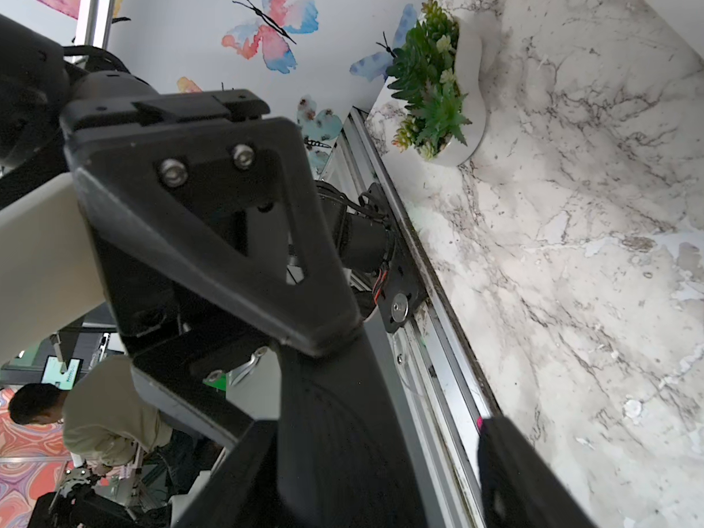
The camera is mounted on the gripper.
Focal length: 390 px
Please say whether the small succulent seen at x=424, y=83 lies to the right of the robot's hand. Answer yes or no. Yes.
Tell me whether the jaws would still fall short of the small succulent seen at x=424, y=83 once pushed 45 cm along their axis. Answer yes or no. No.
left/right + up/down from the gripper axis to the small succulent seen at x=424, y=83 4.9 cm to the right / 3.2 cm up.
